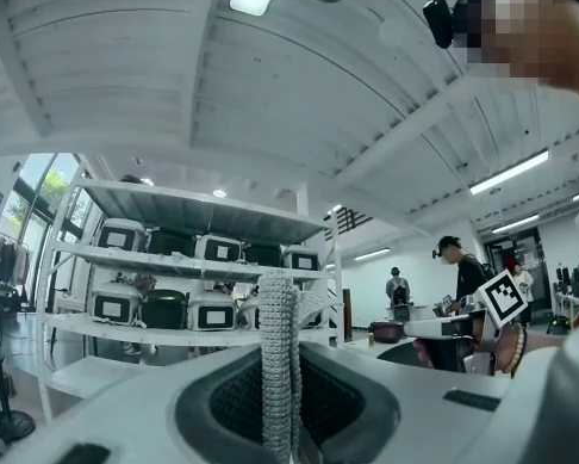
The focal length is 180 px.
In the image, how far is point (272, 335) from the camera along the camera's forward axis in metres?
0.077

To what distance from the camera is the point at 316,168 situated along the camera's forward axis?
8.087 ft

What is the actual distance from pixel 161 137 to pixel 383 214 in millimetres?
3465

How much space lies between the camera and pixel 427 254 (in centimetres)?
382.7

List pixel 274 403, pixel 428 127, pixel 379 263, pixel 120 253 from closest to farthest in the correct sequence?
pixel 274 403, pixel 120 253, pixel 428 127, pixel 379 263

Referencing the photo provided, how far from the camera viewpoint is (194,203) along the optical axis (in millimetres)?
1128

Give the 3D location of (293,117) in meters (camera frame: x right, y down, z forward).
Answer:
(0.053, -1.191, 1.731)

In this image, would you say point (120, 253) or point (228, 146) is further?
point (228, 146)

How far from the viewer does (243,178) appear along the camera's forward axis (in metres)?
2.106

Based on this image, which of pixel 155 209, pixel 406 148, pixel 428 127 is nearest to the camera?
pixel 155 209

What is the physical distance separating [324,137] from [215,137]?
125.2cm

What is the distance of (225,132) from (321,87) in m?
1.097

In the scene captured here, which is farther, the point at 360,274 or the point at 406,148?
the point at 360,274

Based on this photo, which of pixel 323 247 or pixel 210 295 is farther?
pixel 323 247

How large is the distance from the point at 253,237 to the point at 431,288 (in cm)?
425.7

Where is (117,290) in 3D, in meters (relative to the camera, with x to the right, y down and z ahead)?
(-1.052, 0.333, 0.790)

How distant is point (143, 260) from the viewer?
0.793m

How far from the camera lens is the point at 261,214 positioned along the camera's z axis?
130.4 cm

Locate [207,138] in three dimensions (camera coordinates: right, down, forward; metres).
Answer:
(-0.930, -1.104, 1.884)

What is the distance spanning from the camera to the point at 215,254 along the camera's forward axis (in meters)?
1.137

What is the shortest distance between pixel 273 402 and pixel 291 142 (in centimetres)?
228.4

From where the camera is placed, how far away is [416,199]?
300.5 centimetres

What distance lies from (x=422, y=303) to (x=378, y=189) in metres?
3.007
